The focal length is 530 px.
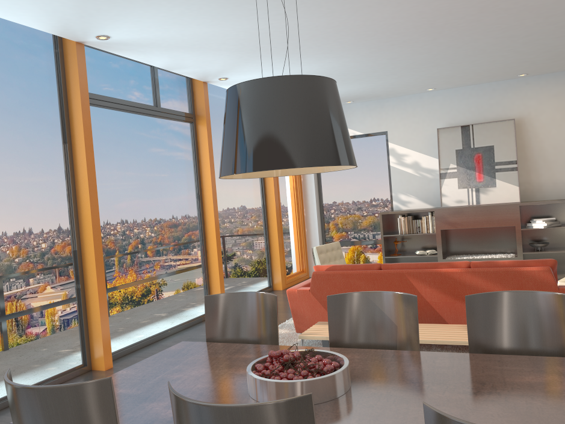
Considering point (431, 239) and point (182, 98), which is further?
point (431, 239)

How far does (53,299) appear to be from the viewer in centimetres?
485

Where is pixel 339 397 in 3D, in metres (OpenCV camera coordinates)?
(0.22, 0.72, 2.06)

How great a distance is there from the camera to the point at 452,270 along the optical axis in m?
4.48

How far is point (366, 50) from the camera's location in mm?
6202

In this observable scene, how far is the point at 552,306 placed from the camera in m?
2.47

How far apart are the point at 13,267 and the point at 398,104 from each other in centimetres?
694

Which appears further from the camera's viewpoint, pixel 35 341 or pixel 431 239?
pixel 431 239

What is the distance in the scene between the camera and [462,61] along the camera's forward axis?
7.13 metres

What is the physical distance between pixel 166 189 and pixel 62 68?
75.4 inches

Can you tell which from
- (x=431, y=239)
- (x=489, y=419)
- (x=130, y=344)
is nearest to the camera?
(x=489, y=419)

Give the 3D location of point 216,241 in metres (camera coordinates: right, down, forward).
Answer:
(-0.88, 0.39, 7.10)

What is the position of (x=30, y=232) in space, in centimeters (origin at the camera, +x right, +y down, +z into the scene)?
(-221, 18, 466)

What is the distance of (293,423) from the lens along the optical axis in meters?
1.41

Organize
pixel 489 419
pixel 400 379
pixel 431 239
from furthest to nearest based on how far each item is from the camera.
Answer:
pixel 431 239 > pixel 400 379 > pixel 489 419

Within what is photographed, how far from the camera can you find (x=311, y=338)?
173 inches

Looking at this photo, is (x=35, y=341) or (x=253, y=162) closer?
(x=253, y=162)

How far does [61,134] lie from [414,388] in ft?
13.8

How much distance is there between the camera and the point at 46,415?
1.69 metres

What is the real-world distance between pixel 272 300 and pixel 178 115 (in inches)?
171

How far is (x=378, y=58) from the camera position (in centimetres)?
658

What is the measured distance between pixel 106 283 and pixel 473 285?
355 centimetres

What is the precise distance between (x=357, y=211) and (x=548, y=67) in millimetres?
3867
